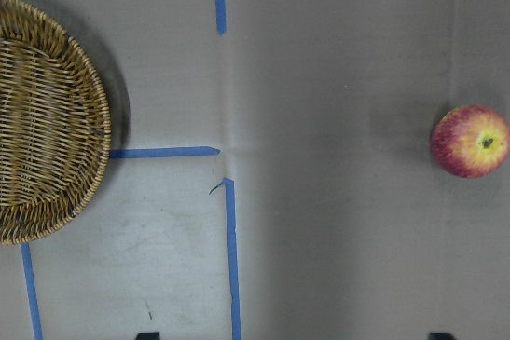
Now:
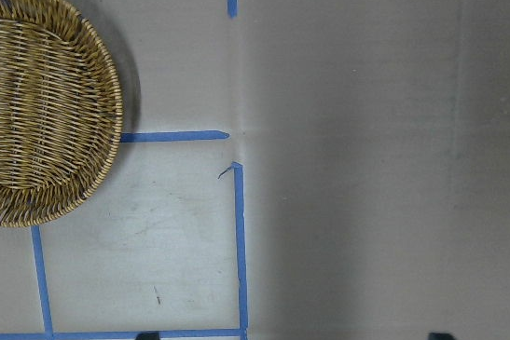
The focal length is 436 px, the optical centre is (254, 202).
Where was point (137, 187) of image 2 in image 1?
[127, 204]
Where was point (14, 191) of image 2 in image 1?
[3, 208]
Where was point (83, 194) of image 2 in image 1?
[72, 211]
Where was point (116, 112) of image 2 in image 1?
[104, 130]
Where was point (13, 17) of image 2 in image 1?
[0, 34]
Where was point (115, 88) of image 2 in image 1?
[103, 106]
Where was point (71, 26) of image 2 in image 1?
[58, 44]
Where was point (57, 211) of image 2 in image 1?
[46, 229]
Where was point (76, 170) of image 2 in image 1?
[66, 186]
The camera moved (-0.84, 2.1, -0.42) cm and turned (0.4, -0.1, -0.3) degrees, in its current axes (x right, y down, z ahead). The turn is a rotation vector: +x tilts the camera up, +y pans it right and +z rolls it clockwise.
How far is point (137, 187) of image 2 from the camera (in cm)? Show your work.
Same point in image 1: (127, 204)
Lens distortion: small
With the camera's turn undone = (127, 204) rotated by (-0.4, 0.1, 0.3) degrees = (128, 206)
Parallax in y = 206 - 187 = 19 px
Pixels from centre = 206 - 202 = 4 px
Depth = (focal length * move down - pixels from centre * move ahead) / parallax = (436 * 2.1 - 4 * (-0.42)) / 19 = (915.6 - (-1.68)) / 19 = 917.28 / 19 = 48.3 cm
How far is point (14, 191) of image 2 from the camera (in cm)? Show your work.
Same point in image 1: (3, 208)
Lens distortion: small
With the camera's turn undone = (3, 208) rotated by (-0.4, 0.1, 0.3) degrees = (4, 210)
Parallax in y = 210 - 191 = 19 px
Pixels from centre = 210 - 202 = 8 px
Depth = (focal length * move down - pixels from centre * move ahead) / parallax = (436 * 2.1 - 8 * (-0.42)) / 19 = (915.6 - (-3.36)) / 19 = 918.96 / 19 = 48.4 cm
